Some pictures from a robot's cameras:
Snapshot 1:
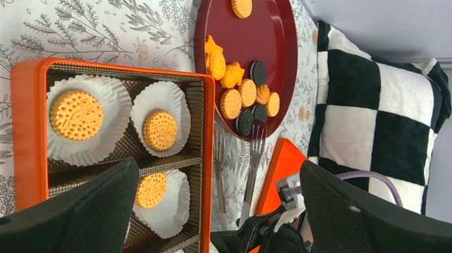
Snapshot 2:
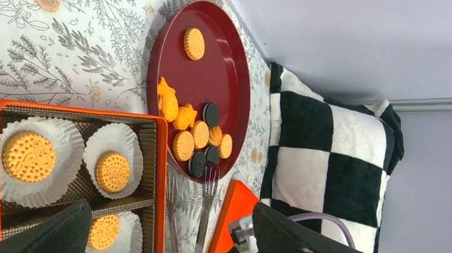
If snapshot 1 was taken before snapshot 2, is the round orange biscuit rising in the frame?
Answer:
no
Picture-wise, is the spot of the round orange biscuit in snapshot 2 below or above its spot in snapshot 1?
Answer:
below
